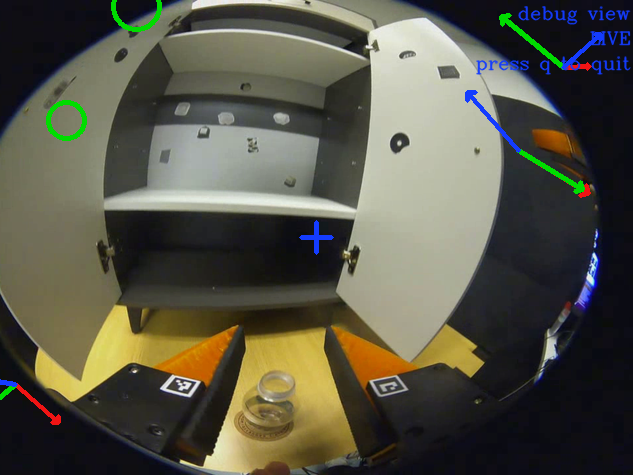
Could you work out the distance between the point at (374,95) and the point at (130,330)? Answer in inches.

29.3 inches

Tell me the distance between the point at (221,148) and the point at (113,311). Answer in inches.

It comes to 21.5 inches.

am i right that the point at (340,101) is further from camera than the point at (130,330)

yep

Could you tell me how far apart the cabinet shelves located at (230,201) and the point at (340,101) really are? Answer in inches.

16.5 inches or so.

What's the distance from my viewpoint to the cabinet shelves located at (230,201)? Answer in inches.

Roughly 11.5 inches.

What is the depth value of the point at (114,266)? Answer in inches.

Around 8.8 inches.

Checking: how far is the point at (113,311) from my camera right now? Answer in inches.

11.6 inches, roughly.

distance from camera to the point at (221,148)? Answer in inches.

Approximately 17.9 inches.

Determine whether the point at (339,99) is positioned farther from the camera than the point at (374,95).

yep

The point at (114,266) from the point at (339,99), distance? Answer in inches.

It comes to 25.8 inches.

